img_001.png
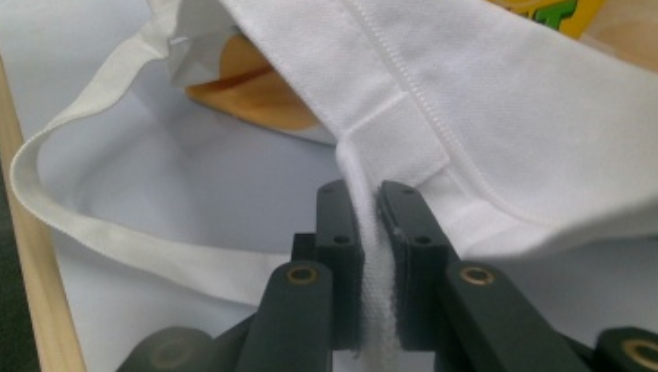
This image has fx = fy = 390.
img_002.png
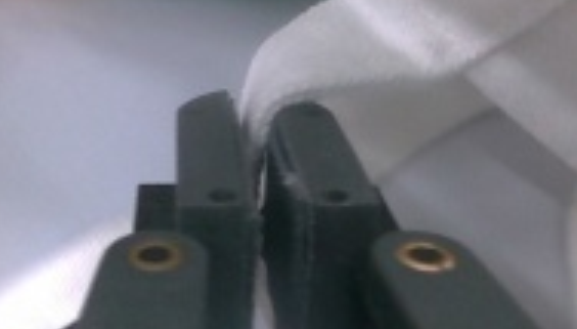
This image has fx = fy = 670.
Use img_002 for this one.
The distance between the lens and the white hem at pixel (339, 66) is one hundred twenty millimetres.
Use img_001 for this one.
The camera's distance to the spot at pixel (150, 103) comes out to two hundred seventy-nine millimetres.
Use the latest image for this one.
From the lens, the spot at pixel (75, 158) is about one hundred sixty-nine millimetres away.
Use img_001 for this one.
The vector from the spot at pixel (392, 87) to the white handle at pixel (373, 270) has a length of seventy millimetres.
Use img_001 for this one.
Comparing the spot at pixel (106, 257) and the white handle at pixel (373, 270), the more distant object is the spot at pixel (106, 257).
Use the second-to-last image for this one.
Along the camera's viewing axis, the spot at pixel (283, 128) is two hundred forty-three millimetres out.
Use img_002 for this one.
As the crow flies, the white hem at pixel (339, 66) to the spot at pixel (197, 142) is thirty-seven millimetres.
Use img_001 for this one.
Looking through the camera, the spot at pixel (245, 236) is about two hundred four millimetres away.
